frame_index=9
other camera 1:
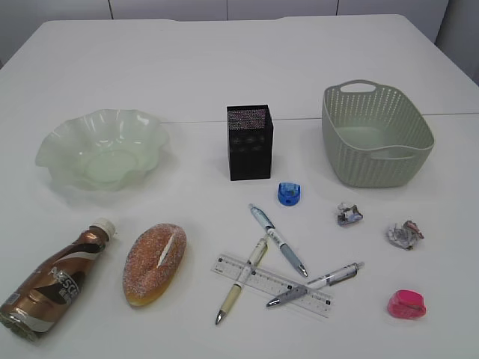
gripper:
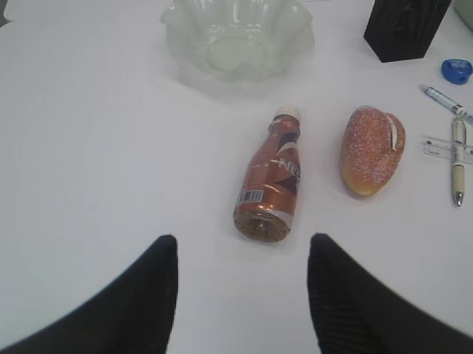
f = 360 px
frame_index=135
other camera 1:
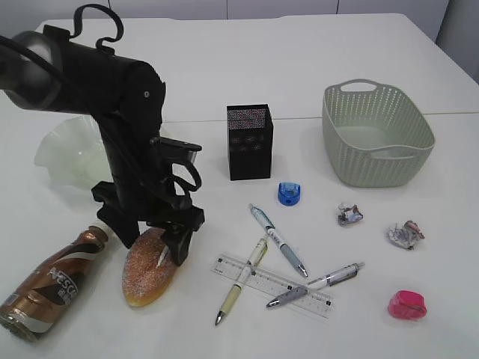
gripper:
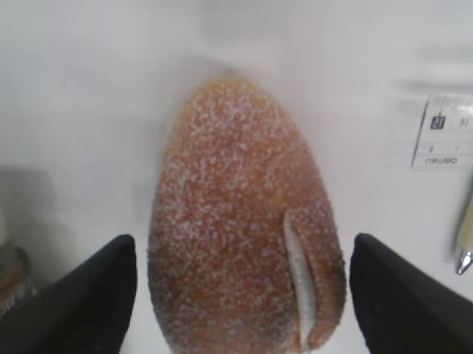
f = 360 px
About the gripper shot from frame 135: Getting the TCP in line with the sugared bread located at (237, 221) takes 0.1 inches to the left and 1.0 inches up.
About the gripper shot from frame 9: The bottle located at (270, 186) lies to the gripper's right.
